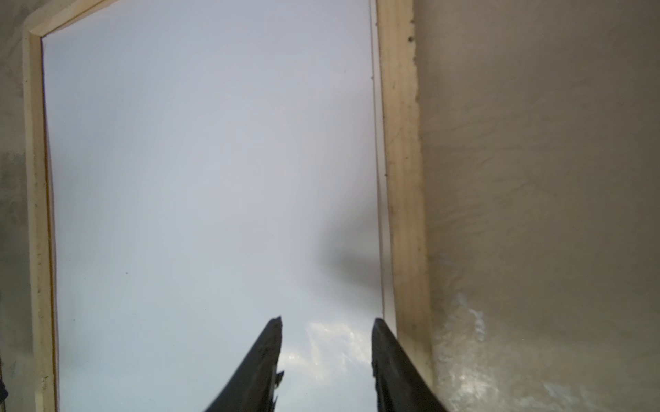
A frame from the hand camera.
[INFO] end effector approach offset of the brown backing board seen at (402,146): 0.040 meters
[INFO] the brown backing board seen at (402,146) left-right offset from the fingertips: right 0.035 meters
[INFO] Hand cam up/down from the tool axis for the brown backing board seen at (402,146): up
